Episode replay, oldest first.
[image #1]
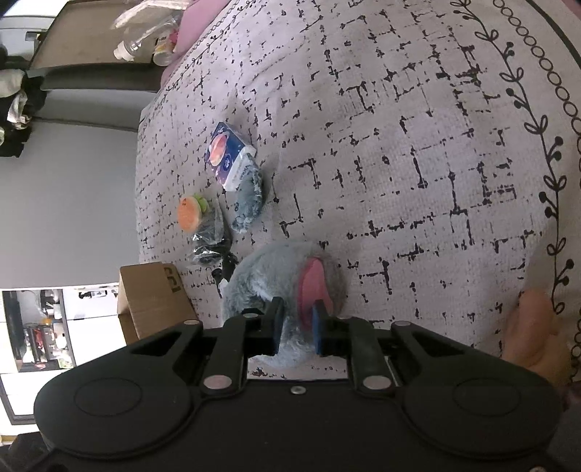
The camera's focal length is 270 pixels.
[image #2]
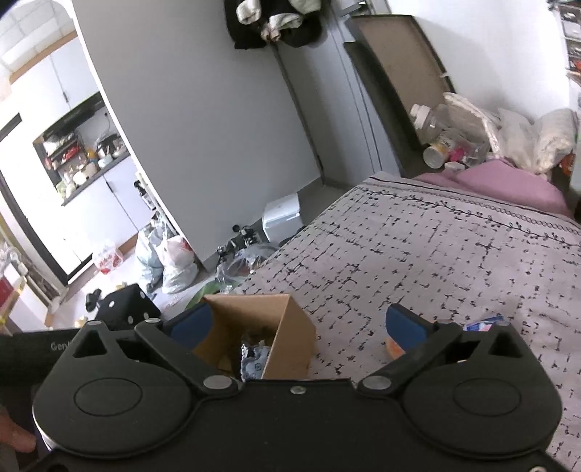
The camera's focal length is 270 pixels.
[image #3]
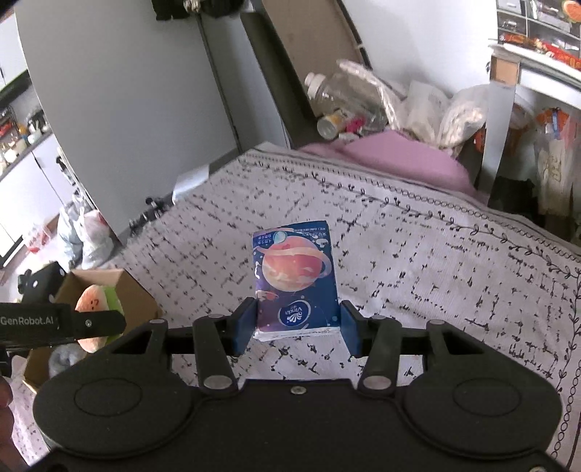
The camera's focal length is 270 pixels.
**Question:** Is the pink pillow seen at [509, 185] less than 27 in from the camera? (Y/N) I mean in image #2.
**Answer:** Y.

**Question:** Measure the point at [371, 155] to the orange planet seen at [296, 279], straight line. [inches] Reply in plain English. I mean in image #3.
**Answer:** approx 17.2 in

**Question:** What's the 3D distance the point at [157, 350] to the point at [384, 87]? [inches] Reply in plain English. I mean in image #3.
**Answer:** About 23.4 in apart.

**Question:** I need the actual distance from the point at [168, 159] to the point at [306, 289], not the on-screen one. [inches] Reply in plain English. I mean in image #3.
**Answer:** It comes to 57.5 in.

